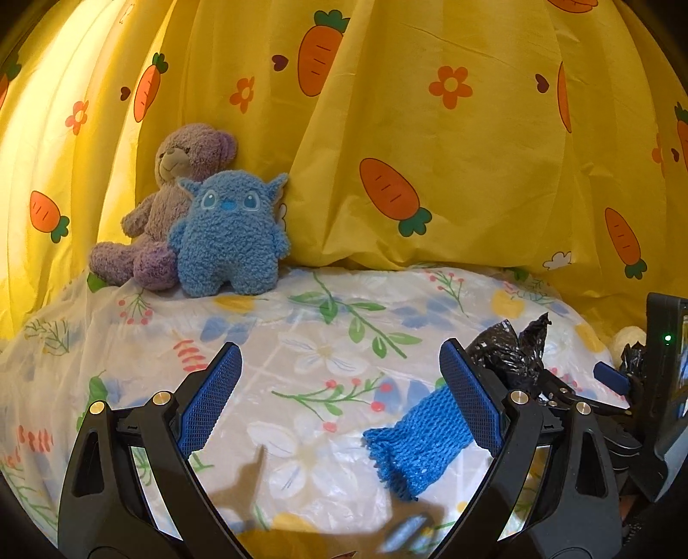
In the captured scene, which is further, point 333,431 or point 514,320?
point 514,320

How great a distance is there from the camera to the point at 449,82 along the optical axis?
325mm

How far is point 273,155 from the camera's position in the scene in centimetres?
41.6

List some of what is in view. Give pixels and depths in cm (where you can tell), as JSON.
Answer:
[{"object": "blue plush monster", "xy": [227, 232], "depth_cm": 35.2}, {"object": "blue net", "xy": [421, 434]}, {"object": "crumpled bag", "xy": [511, 352], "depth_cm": 22.8}, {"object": "yellow carrot-print curtain", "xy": [429, 128], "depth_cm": 37.8}, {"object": "purple teddy bear", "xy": [171, 202], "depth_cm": 42.5}]

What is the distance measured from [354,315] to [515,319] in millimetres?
259

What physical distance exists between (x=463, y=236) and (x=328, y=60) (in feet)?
1.274

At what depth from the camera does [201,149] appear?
1.370 feet

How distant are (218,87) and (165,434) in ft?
2.037

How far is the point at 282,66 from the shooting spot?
322 millimetres

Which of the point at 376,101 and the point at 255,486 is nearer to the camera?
the point at 255,486

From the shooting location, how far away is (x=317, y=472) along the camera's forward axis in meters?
0.160

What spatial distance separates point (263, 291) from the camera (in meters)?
0.397

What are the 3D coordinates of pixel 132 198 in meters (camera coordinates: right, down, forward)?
(-0.502, -0.181, 0.461)

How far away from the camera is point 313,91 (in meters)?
0.370

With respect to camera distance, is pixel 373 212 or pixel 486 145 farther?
pixel 373 212

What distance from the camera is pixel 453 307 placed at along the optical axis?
38.0 centimetres

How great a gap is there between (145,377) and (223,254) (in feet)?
0.684

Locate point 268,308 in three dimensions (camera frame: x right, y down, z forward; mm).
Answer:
(-102, 47, 353)
